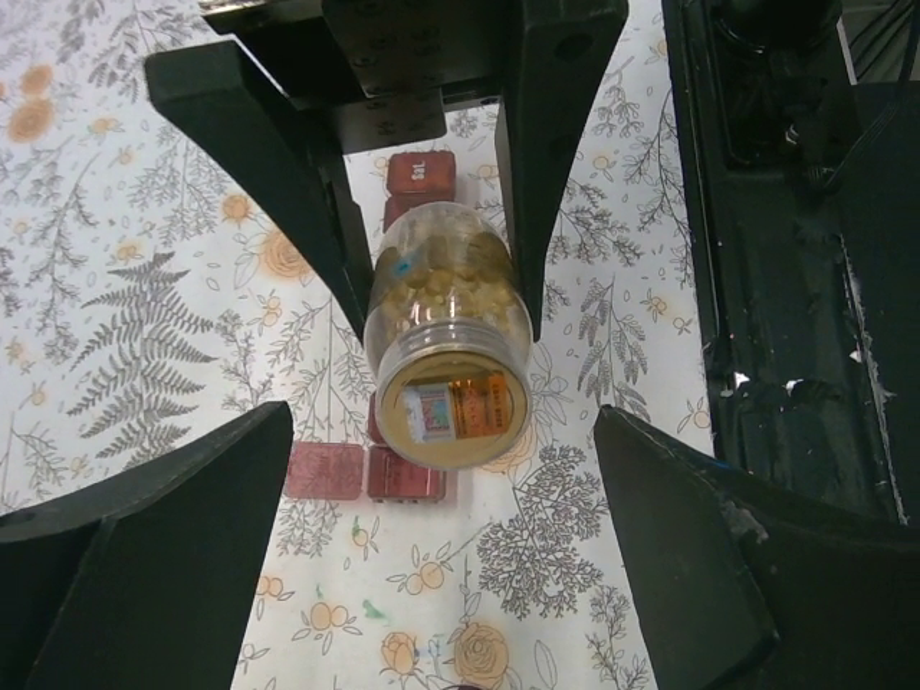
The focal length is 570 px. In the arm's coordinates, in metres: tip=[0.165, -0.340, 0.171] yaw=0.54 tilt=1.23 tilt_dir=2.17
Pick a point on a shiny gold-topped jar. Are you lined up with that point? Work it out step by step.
Shiny gold-topped jar: pixel (449, 334)
Spot straight below the gripper: (443, 418)
Gap right in the picture ≈ 0.004 m
Gap up in the picture ≈ 0.017 m
Picture right, in the arm's axes = (cos(yaw), sin(yaw)) = (cos(0.54), sin(0.54)) = (0.858, 0.514)
Picture up, in the arm's axes = (-sin(yaw), cos(yaw)) = (-0.514, 0.858)
Move = gap right * picture right + gap up * picture up = 0.004 * (0.858, 0.514) + 0.017 * (-0.514, 0.858) = (-0.005, 0.017) m
Goal = tip + move = (0.165, -0.340) + (-0.005, 0.017) = (0.160, -0.323) m
Distance to move = sqrt((-0.005)^2 + 0.017^2) = 0.018 m
Lined up (within 0.02 m)? 0.018 < 0.02, so yes
